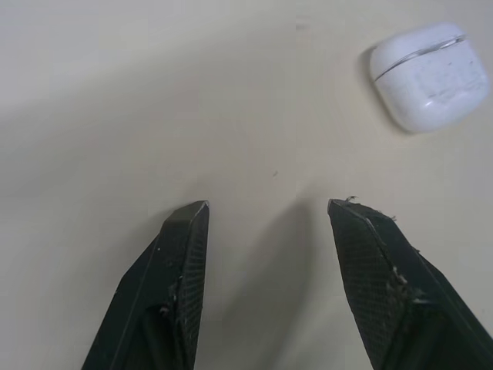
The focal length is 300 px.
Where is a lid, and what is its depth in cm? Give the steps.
Pixel: (432, 38)
Endpoints: (370, 64), (455, 25)
Size in the image = √((455 - 370)² + (64 - 25)²) = 94 px
Actual size ≈ 4.1 cm
Depth = focal length · actual size / size in the image = 300 · 4.1 / 94 = 13.1 cm
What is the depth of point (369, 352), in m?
0.07
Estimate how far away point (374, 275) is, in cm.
6.9
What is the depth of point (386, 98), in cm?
13.1
